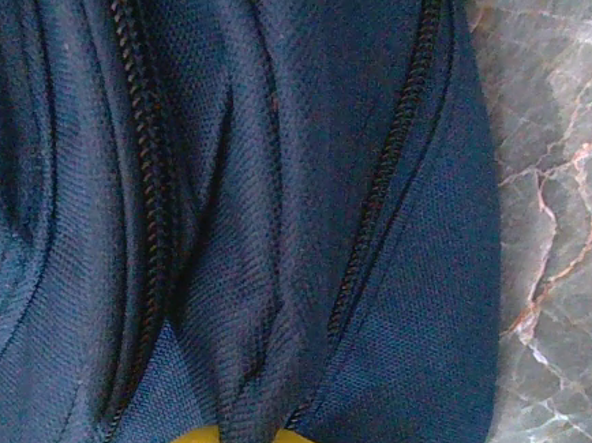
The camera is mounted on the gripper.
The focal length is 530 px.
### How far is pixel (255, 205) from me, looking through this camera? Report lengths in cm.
Close to 7.7 cm.

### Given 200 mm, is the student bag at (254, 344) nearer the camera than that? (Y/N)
Y

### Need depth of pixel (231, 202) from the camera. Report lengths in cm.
It's about 8.0 cm away.

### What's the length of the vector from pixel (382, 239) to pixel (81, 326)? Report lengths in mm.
About 58 mm apart.

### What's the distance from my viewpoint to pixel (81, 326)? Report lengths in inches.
I'd say 3.4 in.

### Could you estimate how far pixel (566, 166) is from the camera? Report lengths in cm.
12.6 cm or so.

